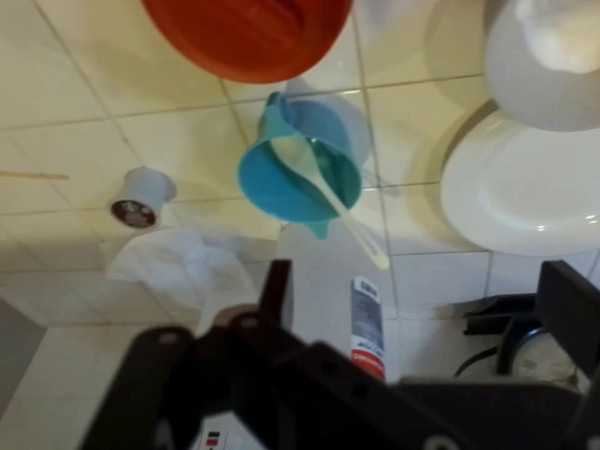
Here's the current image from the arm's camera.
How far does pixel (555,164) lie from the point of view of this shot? 38.1 cm
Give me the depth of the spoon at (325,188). 37.3 cm
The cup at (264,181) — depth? 39.1 cm
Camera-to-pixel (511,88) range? 29.5 cm
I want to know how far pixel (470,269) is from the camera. 52.2 cm
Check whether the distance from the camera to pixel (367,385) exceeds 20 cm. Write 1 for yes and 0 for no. 0
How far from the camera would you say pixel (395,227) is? 48.2 cm
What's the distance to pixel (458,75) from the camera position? 33.7 cm
